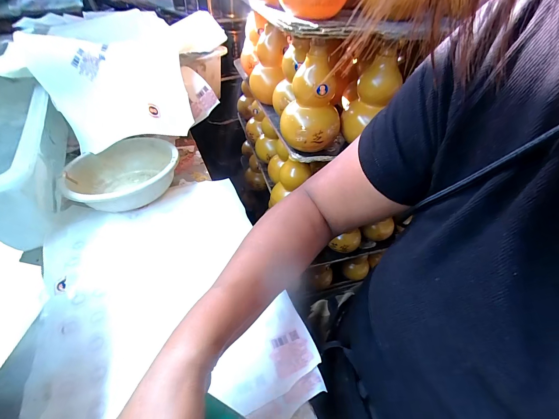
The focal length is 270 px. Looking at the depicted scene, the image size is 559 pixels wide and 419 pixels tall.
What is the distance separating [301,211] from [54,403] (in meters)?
0.333

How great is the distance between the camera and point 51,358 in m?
0.315

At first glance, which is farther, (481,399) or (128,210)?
(128,210)

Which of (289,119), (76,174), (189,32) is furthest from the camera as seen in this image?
(189,32)

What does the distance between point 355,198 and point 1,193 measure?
0.425 metres

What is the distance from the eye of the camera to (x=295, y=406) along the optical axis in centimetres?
28.0

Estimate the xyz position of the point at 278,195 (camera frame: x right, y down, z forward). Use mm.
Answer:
(-2, -31, 589)

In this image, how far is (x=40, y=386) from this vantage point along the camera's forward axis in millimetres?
299

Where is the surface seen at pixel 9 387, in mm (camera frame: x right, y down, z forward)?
(-296, 195, 298)

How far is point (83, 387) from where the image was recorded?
299mm

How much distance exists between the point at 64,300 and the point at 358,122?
20.09 inches

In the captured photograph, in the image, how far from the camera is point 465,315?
169 mm

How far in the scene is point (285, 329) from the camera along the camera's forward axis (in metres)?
0.333

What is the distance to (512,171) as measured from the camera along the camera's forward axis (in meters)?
0.152

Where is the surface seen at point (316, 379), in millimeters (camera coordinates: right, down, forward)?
(41, 185, 295)

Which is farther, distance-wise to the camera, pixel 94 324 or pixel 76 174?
pixel 76 174

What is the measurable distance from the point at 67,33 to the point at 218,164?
70.9 centimetres

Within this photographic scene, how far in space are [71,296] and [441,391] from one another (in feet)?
1.406

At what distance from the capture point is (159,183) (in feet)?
1.497

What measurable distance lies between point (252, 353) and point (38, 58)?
57.8 cm

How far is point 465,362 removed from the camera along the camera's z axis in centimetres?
16.7

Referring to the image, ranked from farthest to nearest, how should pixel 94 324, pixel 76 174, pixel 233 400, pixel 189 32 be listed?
1. pixel 189 32
2. pixel 76 174
3. pixel 94 324
4. pixel 233 400

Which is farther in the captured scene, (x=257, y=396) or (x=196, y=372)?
(x=257, y=396)
